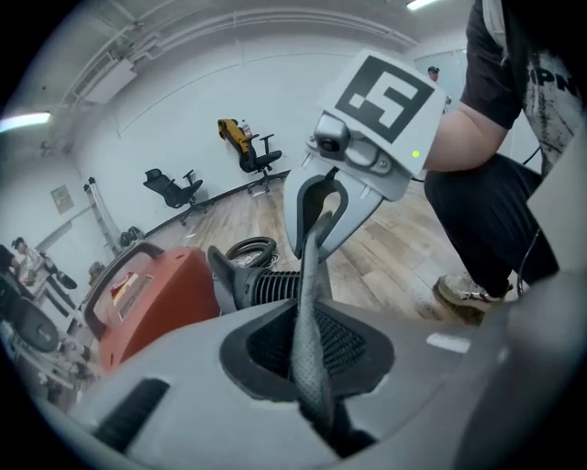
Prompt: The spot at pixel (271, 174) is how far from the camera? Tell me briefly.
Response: From where the picture was taken, the spot at pixel (271, 174) is about 2426 mm away.

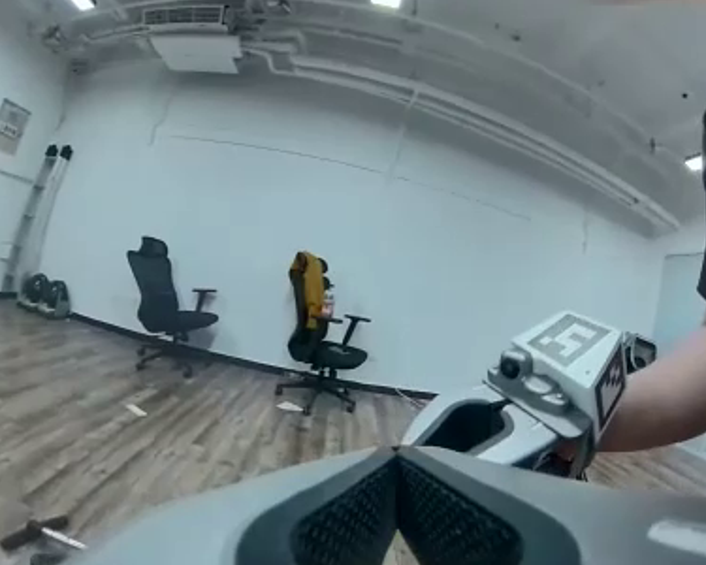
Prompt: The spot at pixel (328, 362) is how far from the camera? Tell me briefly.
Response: From where the picture was taken, the spot at pixel (328, 362) is about 2338 mm away.

